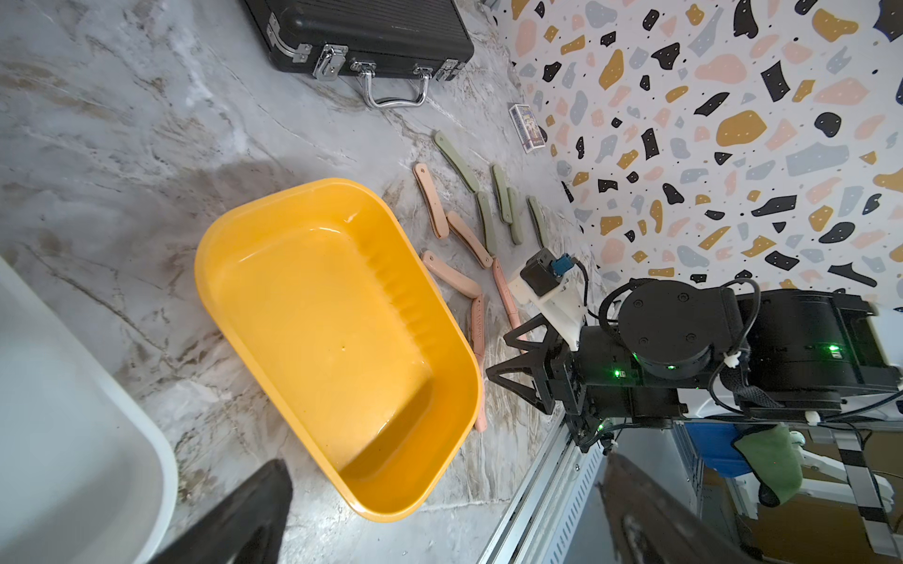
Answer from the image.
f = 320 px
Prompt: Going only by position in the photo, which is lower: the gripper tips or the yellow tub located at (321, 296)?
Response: The gripper tips

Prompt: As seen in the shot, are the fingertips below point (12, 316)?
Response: Yes

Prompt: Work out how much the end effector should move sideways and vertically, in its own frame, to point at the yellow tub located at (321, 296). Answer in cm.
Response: Left by 11.5 cm, down by 4.7 cm

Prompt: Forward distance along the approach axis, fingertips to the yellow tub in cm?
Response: Roughly 19.7 cm

